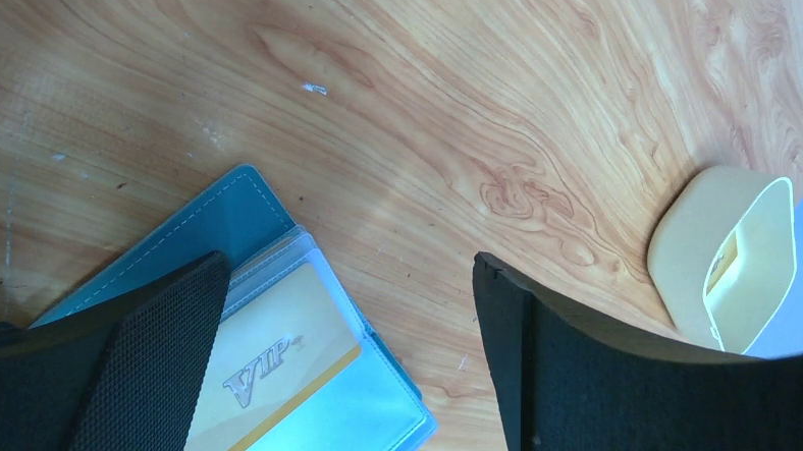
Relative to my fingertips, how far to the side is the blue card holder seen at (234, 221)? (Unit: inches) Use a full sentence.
To line the gripper up with the blue card holder seen at (234, 221), it needs to move 1.6 in left.
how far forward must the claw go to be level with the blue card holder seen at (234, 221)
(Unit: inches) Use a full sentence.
The fingertips would draw level with the blue card holder seen at (234, 221) after a forward move of 0.5 in.
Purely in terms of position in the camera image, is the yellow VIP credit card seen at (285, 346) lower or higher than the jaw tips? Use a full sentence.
The yellow VIP credit card seen at (285, 346) is lower in the camera image.
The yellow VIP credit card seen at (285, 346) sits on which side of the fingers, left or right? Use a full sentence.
The yellow VIP credit card seen at (285, 346) is positioned to the gripper's left.
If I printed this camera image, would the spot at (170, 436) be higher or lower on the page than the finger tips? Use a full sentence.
In the camera image, the spot at (170, 436) appears lower than the finger tips.
